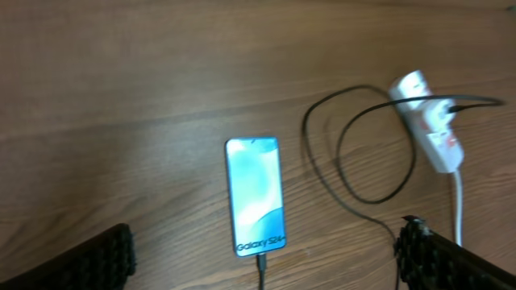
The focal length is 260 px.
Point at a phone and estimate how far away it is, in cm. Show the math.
Pixel: (251, 151)
Opposite edges: (251, 137), (260, 252)
Apparent size = √((260 − 251)² + (252 − 137)²) = 115 px
Real size ≈ 15.7 cm
Distance from the camera = focal length × real size ÷ apparent size = 260 × 15.7 ÷ 115 = 35.5 cm
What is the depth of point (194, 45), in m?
0.348
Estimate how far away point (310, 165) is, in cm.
40.5
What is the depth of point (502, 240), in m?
0.582
